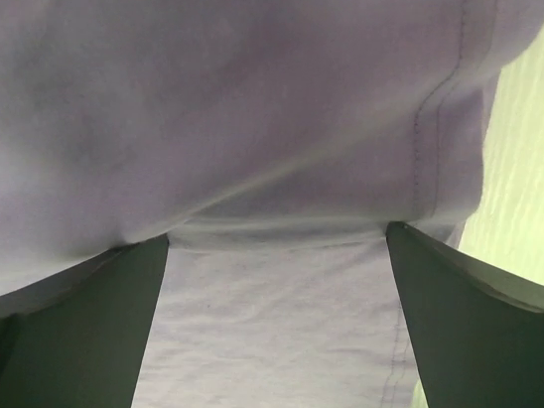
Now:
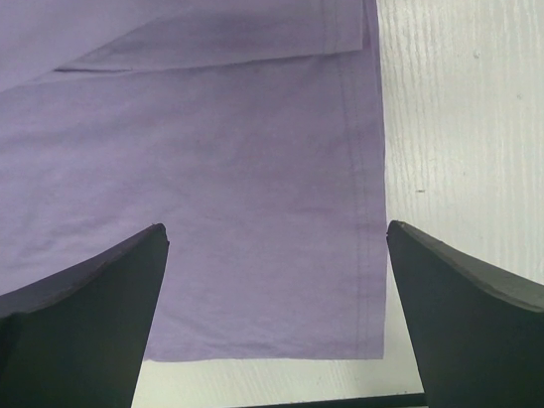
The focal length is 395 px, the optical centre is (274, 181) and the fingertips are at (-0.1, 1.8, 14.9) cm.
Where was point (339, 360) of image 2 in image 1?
out of view
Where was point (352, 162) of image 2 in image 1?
[400, 322]
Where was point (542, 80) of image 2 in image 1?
out of view
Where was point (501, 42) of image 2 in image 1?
out of view
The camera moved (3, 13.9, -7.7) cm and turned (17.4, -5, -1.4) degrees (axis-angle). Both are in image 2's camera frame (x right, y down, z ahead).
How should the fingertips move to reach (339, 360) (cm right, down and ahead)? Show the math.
In image 1: out of view, so can't triangulate
Estimated depth ≈ 30.5 cm
Right of the camera ≈ 5.1 cm
Down from the camera ≈ 14.0 cm
Offset = (right, down, depth) - fingertips = (5.1, 14.0, 30.5) - (-0.1, 1.8, 14.9) = (5.2, 12.2, 15.6) cm
If I closed now, would that point be between the fingertips? no
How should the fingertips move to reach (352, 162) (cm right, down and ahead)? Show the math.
In image 1: (400, 322)
Lens distortion: small
Corrected for the turn = (400, 322) rotated by (-17.4, 5, 1.4) degrees = (461, 493)
Shift in y = 493 - 162 = 331 px
Pixels from centre = 493 - 181 = 312 px
Depth = (focal length × move down - pixels from centre × move ahead) / shift = (395 × 13.9 - 312 × (-7.7)) / 331 = (5490.5 - (-2402.4)) / 331 = 7892.9 / 331 = 23.8 cm
Right of the camera = (x - centre x) × depth / focal length = (352 - 274) × 23.8 / 395 = 4.7 cm
Down from the camera = (y - centre y) × depth / focal length = (162 - 181) × 23.8 / 395 = -1.1 cm
Offset = (right, down, depth) - fingertips = (4.7, -1.1, 23.8) - (-0.1, 1.8, 14.9) = (4.8, -2.9, 8.9) cm
If I closed now, would that point be between the fingertips? no
